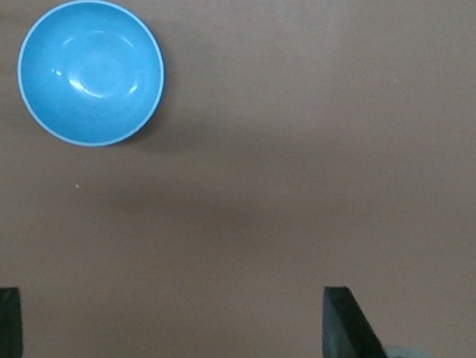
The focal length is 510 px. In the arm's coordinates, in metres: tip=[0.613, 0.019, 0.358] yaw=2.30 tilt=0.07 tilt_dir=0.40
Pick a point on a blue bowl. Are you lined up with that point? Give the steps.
Blue bowl: at (91, 62)
Spot straight below the gripper: (203, 112)
Offset right in the picture ≈ -0.110 m
Offset up in the picture ≈ 0.054 m
Picture right, in the arm's axes = (cos(yaw), sin(yaw)) = (cos(2.30), sin(2.30)) = (-0.666, 0.746)
Picture up, in the arm's axes = (-sin(yaw), cos(yaw)) = (-0.746, -0.666)
Move = offset right · picture right + offset up · picture up = -0.110 · (-0.666, 0.746) + 0.054 · (-0.746, -0.666) = (0.033, -0.118) m
Target = tip + move = (0.613, 0.019) + (0.033, -0.118) = (0.646, -0.099) m
Distance to move = √(0.033² + (-0.118)²) = 0.123 m
Lined up (within 0.02 m)? 0.123 ≥ 0.02, so no
